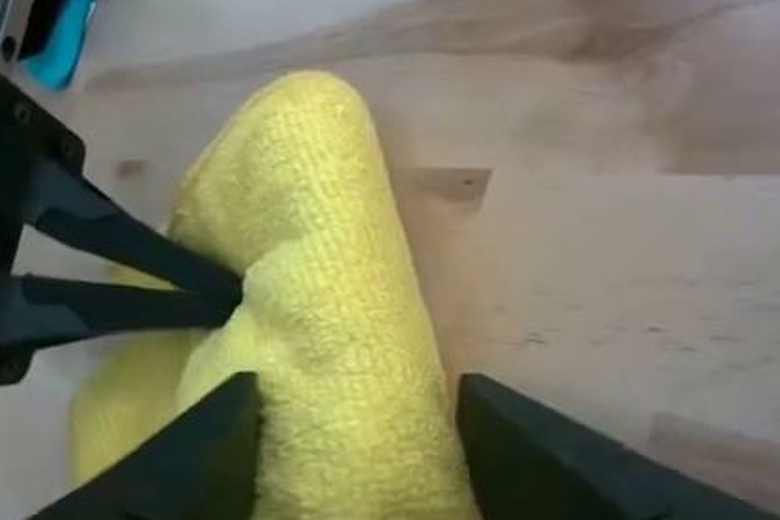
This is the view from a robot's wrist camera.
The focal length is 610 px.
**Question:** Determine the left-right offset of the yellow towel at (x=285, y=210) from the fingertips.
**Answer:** 1.7 cm to the left

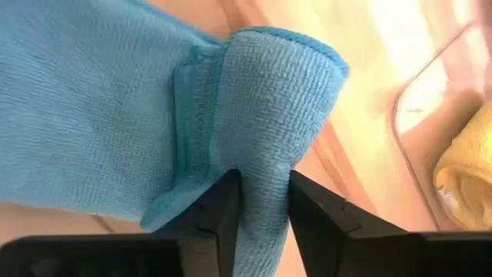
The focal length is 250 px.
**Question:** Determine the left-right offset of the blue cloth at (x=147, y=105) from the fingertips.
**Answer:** 5.7 cm to the left

